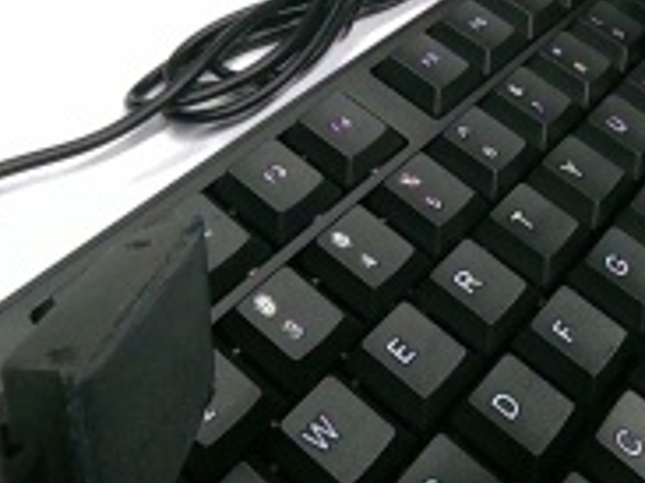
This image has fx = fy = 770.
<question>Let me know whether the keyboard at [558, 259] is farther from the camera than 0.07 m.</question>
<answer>Yes.</answer>
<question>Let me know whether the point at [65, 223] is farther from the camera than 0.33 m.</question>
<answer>No.</answer>
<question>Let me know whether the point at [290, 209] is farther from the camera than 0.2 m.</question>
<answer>No.</answer>
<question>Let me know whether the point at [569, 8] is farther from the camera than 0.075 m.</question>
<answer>Yes.</answer>
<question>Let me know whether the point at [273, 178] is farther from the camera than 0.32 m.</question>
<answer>No.</answer>
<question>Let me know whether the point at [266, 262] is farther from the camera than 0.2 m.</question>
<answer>No.</answer>
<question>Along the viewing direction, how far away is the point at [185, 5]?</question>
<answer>~0.202 m.</answer>
